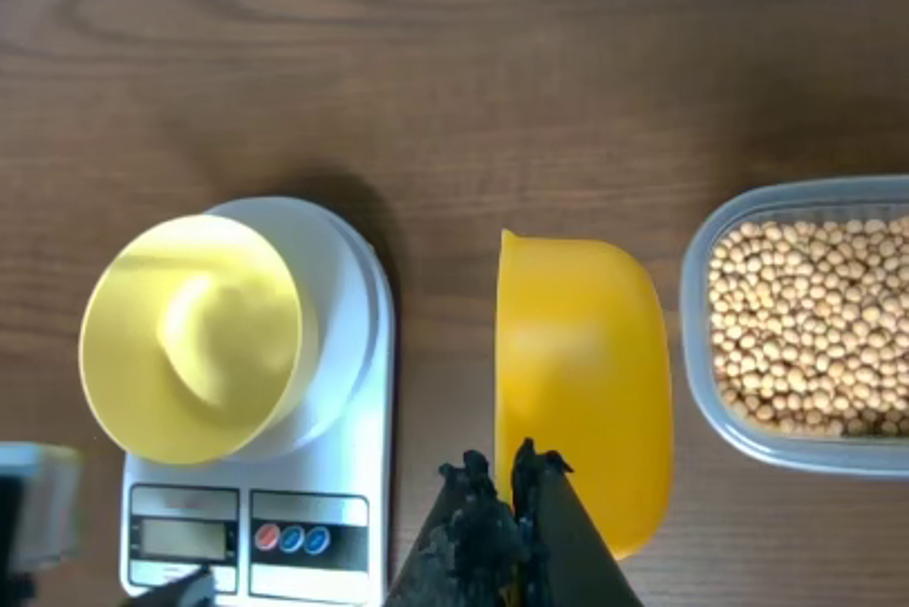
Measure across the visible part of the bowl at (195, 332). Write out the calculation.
Real span ≈ 11.8 cm
Edge pixels: (192, 216), (192, 462)
Apparent span = 462 - 216 = 246 px
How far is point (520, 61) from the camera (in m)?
0.43
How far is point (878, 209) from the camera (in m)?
0.31
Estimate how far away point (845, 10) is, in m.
0.40
